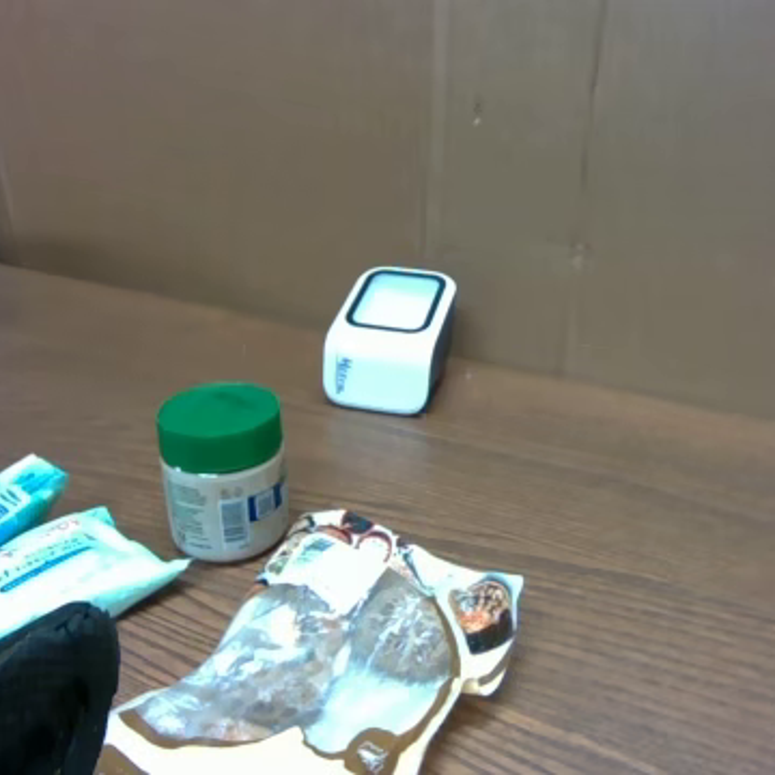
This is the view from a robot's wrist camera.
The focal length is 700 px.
To get the packet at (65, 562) over to the jar, would it have to go right or left in the image? Answer: right
For the packet to reach the jar, which vertical direction in the image does it need to move? Answer: up
